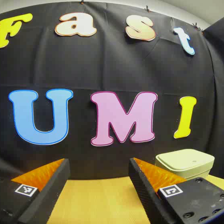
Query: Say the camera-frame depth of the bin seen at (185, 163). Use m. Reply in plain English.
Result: Measured from the camera, the bin seen at (185, 163) is 0.373 metres away.
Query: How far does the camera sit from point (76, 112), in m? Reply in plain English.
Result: In camera coordinates, point (76, 112) has a depth of 0.578 metres.
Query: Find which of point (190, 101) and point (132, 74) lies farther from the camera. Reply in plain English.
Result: Between point (190, 101) and point (132, 74), the object deeper in the scene is point (190, 101).
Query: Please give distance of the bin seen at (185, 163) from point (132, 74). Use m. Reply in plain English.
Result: Between the bin seen at (185, 163) and point (132, 74), the distance is 0.505 metres.
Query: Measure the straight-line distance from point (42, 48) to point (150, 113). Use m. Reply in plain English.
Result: The direct distance between point (42, 48) and point (150, 113) works out to 0.687 metres.
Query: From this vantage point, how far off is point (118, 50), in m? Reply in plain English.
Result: Seen from the camera, point (118, 50) lies at a depth of 0.581 metres.
